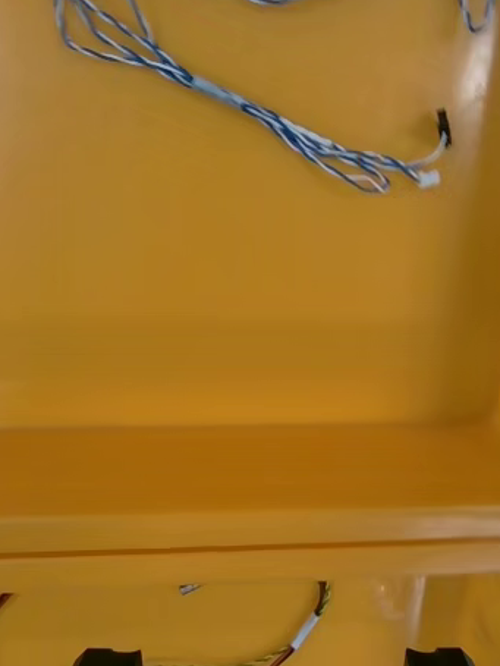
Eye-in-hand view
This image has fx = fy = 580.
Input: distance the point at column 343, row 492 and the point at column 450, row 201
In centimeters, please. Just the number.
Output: 12.8
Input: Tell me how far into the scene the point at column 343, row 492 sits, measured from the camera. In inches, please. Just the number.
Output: 8.7
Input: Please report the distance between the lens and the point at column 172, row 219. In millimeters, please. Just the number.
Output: 240
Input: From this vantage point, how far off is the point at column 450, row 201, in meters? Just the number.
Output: 0.243
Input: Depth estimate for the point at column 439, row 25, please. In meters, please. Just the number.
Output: 0.224
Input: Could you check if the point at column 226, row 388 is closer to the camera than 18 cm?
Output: No
